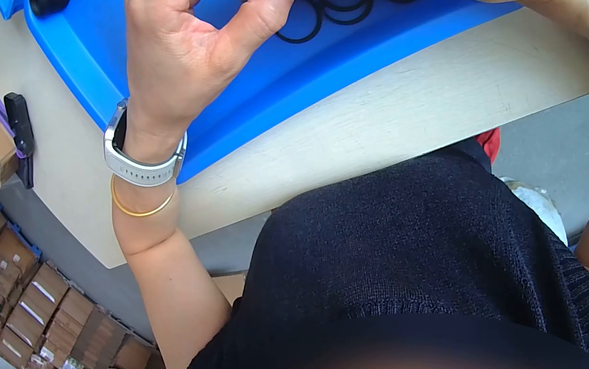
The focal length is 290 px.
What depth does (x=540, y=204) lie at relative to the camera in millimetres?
834

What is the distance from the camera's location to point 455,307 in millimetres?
138

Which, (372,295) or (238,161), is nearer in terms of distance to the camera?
(372,295)

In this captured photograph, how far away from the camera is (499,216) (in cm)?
16.1

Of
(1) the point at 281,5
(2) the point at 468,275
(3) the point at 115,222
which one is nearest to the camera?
(1) the point at 281,5

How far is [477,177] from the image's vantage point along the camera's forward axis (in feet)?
0.643

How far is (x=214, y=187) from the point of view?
1.012 feet

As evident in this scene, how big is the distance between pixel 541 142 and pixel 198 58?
3.957 feet

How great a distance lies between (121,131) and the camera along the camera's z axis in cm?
18.2

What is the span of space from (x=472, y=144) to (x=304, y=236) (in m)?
0.281

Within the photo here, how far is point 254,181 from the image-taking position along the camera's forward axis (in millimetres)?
290

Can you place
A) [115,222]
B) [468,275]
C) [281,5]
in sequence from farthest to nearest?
[115,222], [468,275], [281,5]

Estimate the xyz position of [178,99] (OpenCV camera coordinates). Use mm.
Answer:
(-59, -43, 137)

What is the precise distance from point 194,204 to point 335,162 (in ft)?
0.583

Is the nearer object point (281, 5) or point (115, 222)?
point (281, 5)

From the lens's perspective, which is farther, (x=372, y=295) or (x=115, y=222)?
(x=115, y=222)

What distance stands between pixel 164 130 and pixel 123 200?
113mm

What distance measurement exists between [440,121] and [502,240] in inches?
4.16

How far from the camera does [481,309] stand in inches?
5.07

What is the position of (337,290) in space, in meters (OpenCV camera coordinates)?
(0.027, 0.067, 0.175)

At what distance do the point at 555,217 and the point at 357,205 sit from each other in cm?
113.7

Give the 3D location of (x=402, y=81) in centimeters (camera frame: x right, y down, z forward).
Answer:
(7.9, -7.7, 19.8)

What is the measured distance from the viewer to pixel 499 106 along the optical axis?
183 mm
